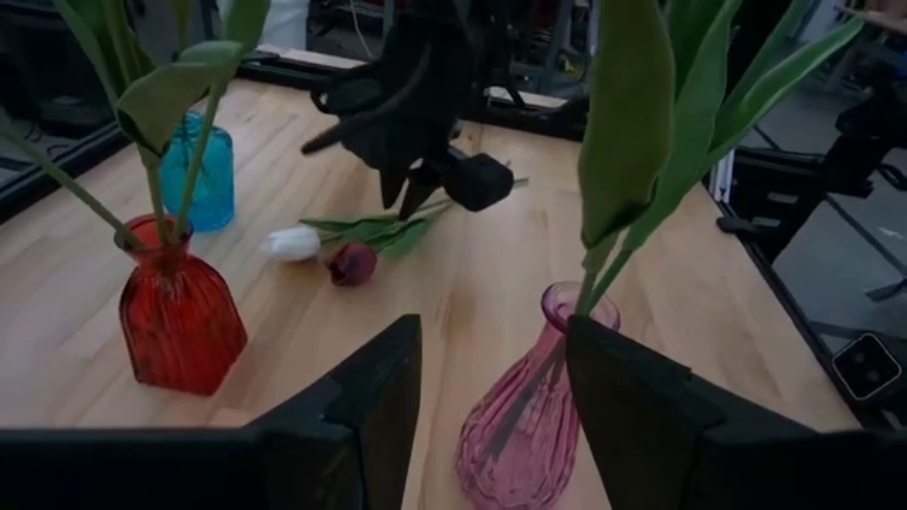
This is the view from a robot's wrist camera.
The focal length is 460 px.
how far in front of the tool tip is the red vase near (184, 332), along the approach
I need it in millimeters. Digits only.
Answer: 148
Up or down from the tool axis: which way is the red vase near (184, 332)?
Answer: down
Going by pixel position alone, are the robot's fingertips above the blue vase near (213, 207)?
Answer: No.
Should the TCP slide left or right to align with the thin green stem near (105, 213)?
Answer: left
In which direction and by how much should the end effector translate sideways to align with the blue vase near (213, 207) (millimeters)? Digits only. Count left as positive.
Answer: 232
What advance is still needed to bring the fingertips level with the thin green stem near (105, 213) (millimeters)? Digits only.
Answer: 125
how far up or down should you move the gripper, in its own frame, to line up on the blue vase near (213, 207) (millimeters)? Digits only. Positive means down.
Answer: 42
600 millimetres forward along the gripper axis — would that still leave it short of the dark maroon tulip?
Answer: No.
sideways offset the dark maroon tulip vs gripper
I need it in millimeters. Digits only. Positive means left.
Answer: 99
